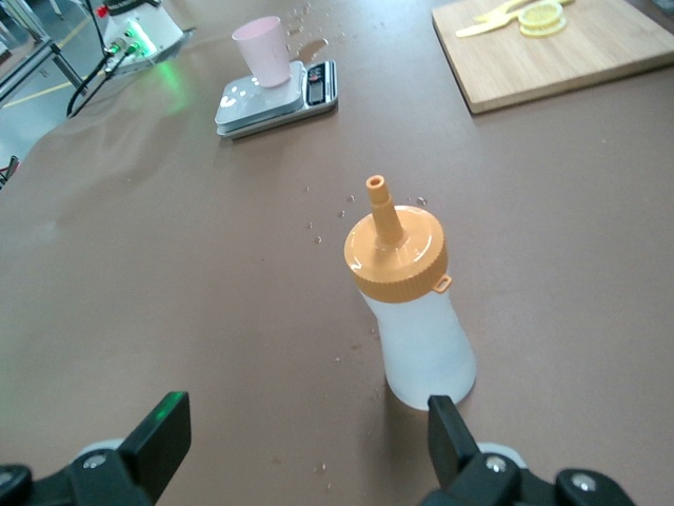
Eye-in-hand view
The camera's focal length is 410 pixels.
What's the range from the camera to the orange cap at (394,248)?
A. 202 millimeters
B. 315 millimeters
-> A. 202 millimeters
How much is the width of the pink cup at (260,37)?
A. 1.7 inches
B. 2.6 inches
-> B. 2.6 inches
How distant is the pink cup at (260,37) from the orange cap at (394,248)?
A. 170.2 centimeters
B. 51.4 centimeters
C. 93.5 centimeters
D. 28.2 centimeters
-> B. 51.4 centimeters
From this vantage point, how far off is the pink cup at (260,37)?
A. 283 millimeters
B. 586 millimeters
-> B. 586 millimeters
